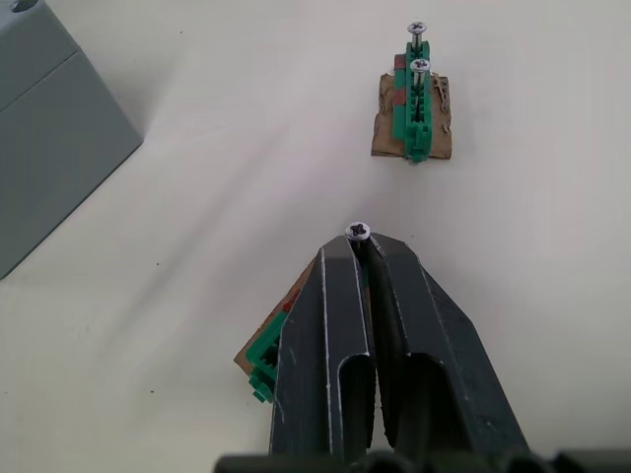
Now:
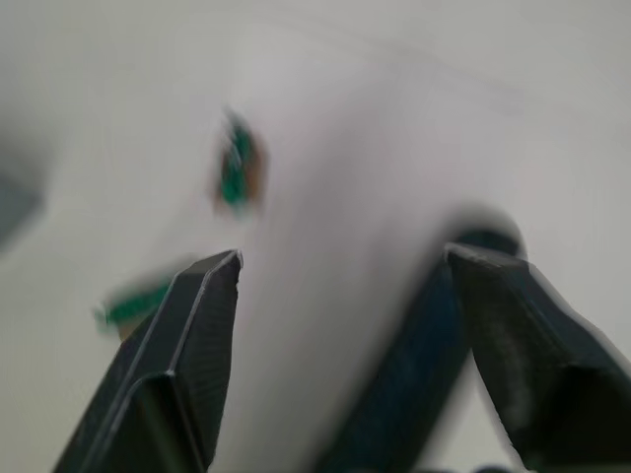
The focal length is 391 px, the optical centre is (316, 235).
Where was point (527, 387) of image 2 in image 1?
on the gripper
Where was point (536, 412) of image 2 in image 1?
on the gripper
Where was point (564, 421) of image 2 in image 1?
on the gripper
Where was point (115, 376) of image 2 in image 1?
on the gripper
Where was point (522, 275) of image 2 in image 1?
on the gripper
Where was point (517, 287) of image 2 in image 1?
on the gripper
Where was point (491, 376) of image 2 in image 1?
on the gripper
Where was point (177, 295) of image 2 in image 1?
on the gripper
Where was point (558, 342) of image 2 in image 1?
on the gripper
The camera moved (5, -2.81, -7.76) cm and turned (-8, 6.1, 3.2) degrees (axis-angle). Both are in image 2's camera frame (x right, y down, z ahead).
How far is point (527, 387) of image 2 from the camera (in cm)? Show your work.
In image 1: it moves with the camera, so can't triangulate
Depth by eye ≈ 6.7 cm
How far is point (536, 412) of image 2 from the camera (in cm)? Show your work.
In image 1: it moves with the camera, so can't triangulate
Depth by eye ≈ 6.6 cm
